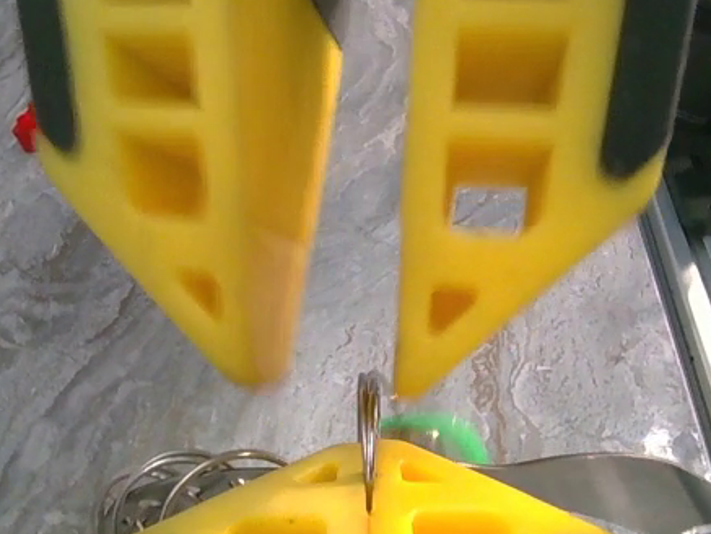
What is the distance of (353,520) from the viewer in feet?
0.229

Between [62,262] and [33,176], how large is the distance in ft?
0.297

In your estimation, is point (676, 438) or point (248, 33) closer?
point (248, 33)

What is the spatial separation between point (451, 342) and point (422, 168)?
2.0cm

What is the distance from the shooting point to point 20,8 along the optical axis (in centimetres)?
6.8

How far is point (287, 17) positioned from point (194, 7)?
2.4 centimetres

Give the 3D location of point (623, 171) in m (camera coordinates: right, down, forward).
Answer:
(0.026, -0.009, 0.062)

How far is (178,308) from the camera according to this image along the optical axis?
0.252 feet

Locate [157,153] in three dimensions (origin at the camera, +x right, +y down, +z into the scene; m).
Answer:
(-0.023, -0.013, 0.075)

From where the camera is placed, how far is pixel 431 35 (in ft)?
0.199

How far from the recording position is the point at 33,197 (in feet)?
1.326

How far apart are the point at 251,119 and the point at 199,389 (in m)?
0.246

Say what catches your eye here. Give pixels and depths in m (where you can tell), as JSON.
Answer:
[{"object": "flat pale metal blade", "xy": [625, 492]}, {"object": "keyring", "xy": [366, 419]}, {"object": "green key tag", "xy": [443, 428], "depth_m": 0.275}]

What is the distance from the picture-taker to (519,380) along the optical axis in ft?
0.934

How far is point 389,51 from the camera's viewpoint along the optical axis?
464 mm

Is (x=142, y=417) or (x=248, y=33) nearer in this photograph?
(x=248, y=33)

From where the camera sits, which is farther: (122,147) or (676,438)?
(676,438)

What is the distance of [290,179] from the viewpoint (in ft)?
0.303
